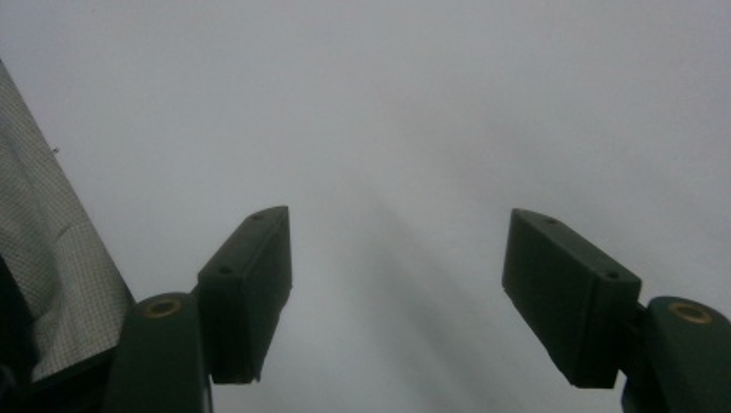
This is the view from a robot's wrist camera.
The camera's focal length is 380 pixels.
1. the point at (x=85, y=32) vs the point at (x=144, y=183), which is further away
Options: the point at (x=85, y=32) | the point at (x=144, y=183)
the point at (x=85, y=32)
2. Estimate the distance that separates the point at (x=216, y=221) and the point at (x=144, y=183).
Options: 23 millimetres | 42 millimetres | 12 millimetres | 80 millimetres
42 millimetres
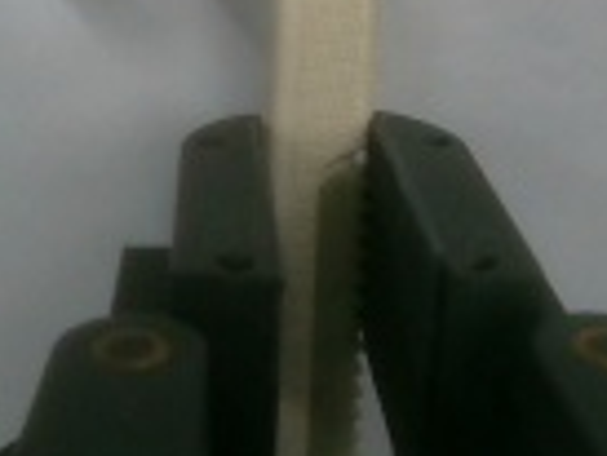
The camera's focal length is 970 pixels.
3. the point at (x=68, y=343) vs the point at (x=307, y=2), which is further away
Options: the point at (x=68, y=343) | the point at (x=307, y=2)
the point at (x=307, y=2)
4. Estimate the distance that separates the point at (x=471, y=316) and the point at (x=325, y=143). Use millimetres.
25 millimetres.
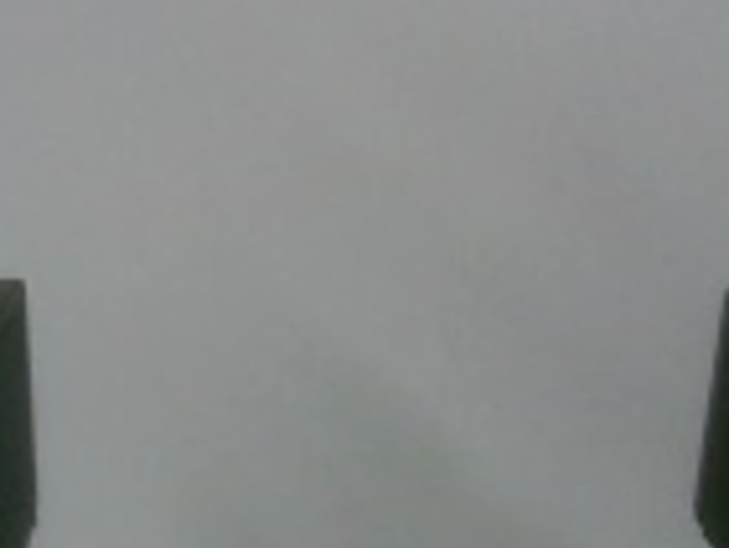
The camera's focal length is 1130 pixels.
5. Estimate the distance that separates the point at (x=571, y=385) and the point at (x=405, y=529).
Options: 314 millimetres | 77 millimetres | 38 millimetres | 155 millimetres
38 millimetres
